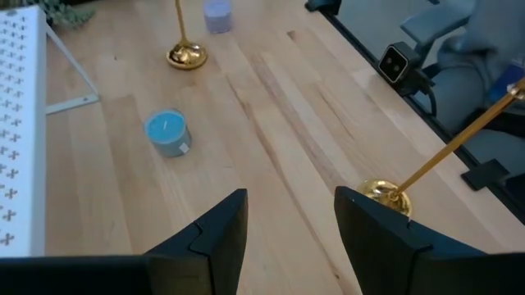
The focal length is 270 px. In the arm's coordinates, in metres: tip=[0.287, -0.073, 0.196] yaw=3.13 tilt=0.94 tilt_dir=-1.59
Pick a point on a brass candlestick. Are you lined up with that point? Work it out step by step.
Brass candlestick: at (380, 189)
Where the gripper would land if lowered straight down: (272, 277)
Error right in the picture ≈ 0.131 m
Error up in the picture ≈ 0.095 m
Picture right, in the arm's axes = (cos(yaw), sin(yaw)) = (cos(3.13), sin(3.13)) = (-1.000, 0.012)
Picture up, in the arm's axes = (-sin(yaw), cos(yaw)) = (-0.012, -1.000)
Move = error right · picture right + error up · picture up = 0.131 · (-1.000, 0.012) + 0.095 · (-0.012, -1.000) = (-0.132, -0.093) m
New position = tip + move = (0.287, -0.073) + (-0.132, -0.093) = (0.155, -0.166) m
Distance to move = √((-0.132)² + (-0.093)²) = 0.161 m
Lined up (within 0.02 m)? 0.161 ≥ 0.02, so no
